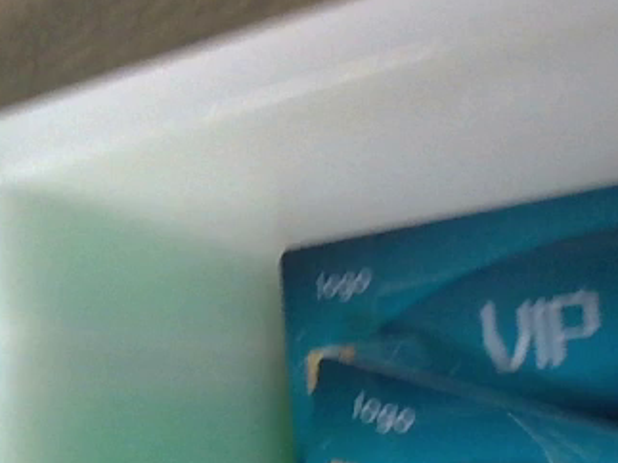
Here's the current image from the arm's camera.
[INFO] lens-to-surface at (274,391) distance: 153mm
[INFO] lens-to-surface at (555,299) distance: 128mm
[INFO] lens-to-surface at (190,215) distance: 129mm
[INFO] lens-to-surface at (465,186) distance: 125mm
[INFO] lens-to-surface at (335,163) distance: 113mm
